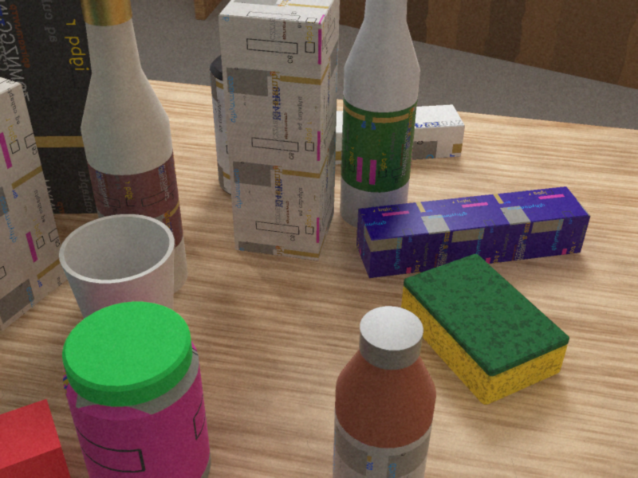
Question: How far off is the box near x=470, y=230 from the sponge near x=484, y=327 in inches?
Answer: 4.2

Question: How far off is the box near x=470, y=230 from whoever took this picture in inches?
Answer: 23.7

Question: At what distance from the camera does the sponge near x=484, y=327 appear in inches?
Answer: 20.5

